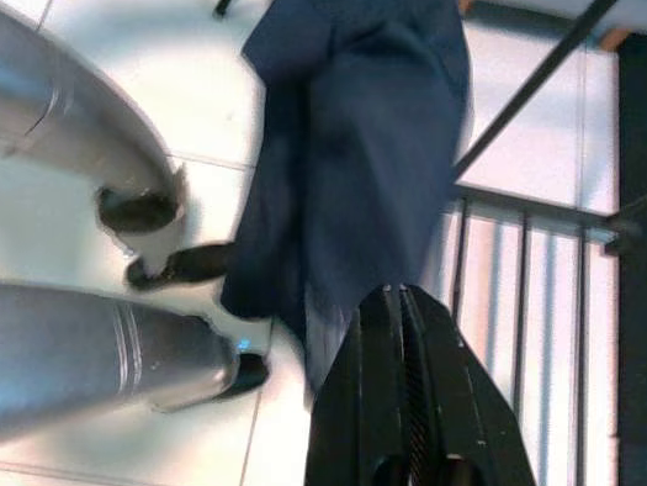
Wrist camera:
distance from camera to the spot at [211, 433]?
75 cm
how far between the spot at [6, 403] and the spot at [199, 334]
20 cm
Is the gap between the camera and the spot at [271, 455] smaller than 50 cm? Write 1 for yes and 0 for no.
0
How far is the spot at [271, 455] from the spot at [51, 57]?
60 cm
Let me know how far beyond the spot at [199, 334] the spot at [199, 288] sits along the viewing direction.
34 cm
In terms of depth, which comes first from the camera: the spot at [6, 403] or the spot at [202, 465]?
the spot at [6, 403]
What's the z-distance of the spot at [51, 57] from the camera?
36 cm
